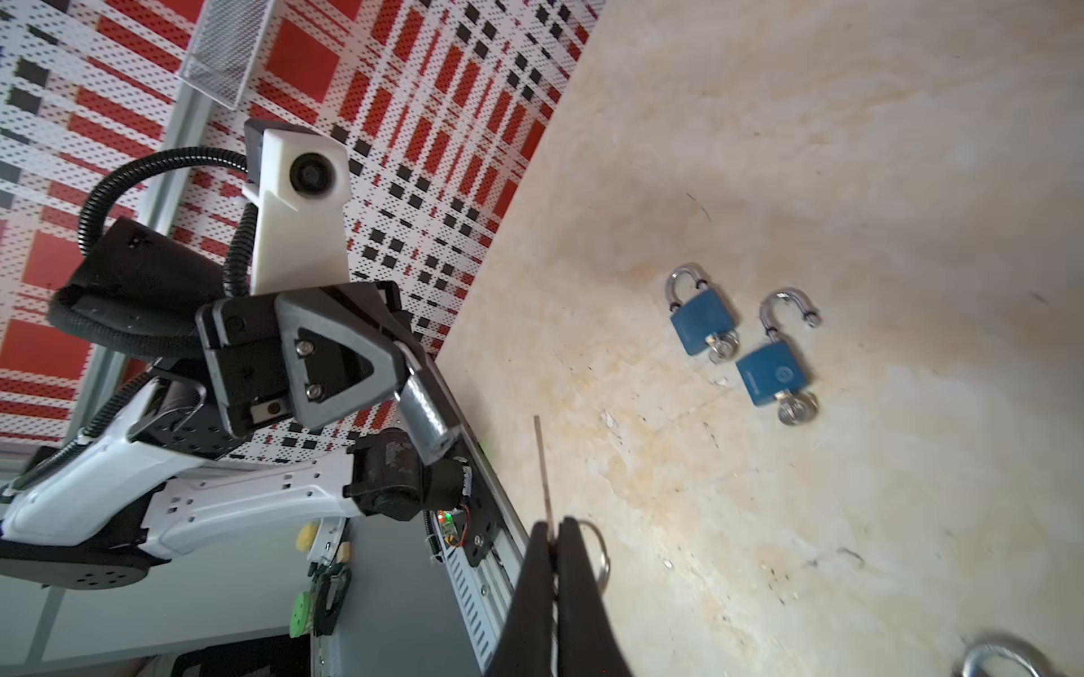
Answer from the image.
Would the smaller padlock located at (702,320) be too wide for fingers opened to 80 mm? no
Keeping the camera still, which direction would the larger padlock located at (769,370) have to move to be centred left-to-right in the image? Answer left or right. left
How do I get the larger padlock located at (769,370) to the location of the smaller padlock located at (702,320)? Answer in camera directions: left/right, up/down, forward/back. Answer in mm. 29 left, 35 up and 48 forward
